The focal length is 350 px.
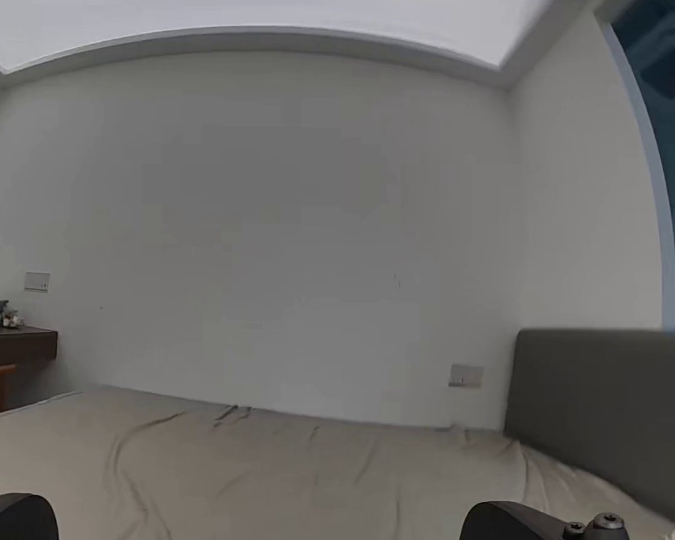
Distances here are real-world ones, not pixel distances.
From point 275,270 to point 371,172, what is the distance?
0.647 meters

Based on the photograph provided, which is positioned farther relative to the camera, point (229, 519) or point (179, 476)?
point (179, 476)

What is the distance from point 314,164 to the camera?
64.11 inches

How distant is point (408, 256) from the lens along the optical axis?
1.613m

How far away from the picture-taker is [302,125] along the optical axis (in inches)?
65.22

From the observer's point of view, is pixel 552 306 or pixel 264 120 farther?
pixel 264 120

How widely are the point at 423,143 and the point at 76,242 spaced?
5.913 ft

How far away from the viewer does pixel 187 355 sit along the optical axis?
142.0 centimetres

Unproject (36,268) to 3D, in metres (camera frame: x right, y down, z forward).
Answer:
(-1.536, -0.071, 1.379)

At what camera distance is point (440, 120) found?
1759 millimetres

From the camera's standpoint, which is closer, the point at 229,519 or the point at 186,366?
the point at 229,519

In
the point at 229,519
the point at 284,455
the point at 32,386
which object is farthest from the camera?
the point at 32,386

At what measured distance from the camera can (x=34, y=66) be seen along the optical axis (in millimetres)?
1437

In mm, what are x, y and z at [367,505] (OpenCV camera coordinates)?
(94, 538, 702)

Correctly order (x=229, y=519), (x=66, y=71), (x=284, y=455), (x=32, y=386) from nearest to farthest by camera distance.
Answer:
(x=229, y=519) < (x=284, y=455) < (x=32, y=386) < (x=66, y=71)

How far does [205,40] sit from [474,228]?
1698 mm

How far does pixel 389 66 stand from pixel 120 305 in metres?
1.878

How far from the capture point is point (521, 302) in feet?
5.431

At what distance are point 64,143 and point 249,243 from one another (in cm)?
126.0

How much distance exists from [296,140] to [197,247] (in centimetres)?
69.2

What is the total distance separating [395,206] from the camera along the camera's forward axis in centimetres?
164.3

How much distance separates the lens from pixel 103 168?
1.504 metres

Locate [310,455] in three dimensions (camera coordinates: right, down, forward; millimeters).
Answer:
(-66, 569, 989)
